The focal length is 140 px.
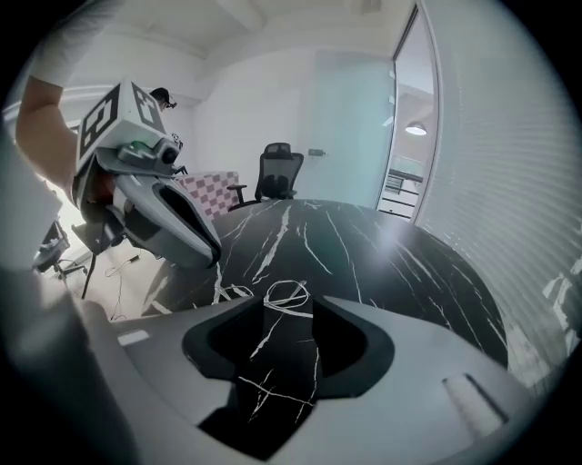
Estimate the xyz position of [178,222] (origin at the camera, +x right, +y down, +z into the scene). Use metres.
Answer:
(-0.087, -0.006, 0.089)

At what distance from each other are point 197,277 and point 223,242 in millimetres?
104

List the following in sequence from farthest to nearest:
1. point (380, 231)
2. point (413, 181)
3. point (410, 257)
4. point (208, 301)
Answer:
point (413, 181) > point (380, 231) > point (410, 257) > point (208, 301)

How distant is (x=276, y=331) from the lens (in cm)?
13.7

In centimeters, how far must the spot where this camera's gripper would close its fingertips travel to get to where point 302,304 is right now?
8.3

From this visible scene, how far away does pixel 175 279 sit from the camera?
0.594 ft

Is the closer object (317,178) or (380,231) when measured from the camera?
(380,231)

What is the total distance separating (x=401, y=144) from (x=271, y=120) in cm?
176.6

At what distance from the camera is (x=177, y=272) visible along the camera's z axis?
0.634 feet

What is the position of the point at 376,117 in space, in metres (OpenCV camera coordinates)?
(0.947, -1.243, 1.124)

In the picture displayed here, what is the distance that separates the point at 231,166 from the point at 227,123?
2.250 ft

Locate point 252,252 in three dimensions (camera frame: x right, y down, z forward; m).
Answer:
(-0.076, 0.045, 0.266)

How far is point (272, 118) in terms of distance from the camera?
1463 mm

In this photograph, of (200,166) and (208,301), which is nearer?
(208,301)

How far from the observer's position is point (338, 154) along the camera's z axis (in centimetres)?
142.1

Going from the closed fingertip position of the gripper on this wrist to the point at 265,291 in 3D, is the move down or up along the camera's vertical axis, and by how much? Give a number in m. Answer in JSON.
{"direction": "down", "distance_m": 0.037}

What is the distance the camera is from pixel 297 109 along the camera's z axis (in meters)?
1.33

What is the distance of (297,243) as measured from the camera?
0.30 metres

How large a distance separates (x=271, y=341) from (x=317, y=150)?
5.632 ft

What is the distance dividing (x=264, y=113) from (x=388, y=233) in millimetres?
1986

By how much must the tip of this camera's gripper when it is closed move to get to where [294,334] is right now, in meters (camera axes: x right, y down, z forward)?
(0.011, 0.067, 0.027)

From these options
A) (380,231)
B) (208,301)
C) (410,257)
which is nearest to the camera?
(208,301)

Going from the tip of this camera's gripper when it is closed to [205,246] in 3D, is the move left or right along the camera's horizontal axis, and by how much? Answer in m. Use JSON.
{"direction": "left", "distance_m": 0.062}

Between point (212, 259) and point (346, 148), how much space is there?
1.73 meters

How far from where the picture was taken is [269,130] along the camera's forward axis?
5.041 feet

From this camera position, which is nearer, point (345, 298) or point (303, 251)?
point (345, 298)

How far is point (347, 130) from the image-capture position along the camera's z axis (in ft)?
4.20
